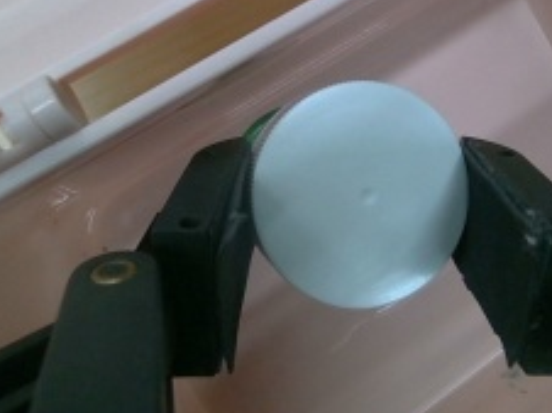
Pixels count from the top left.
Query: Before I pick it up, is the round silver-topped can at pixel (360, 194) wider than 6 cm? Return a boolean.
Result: false
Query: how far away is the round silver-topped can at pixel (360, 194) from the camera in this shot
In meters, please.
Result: 0.093 m
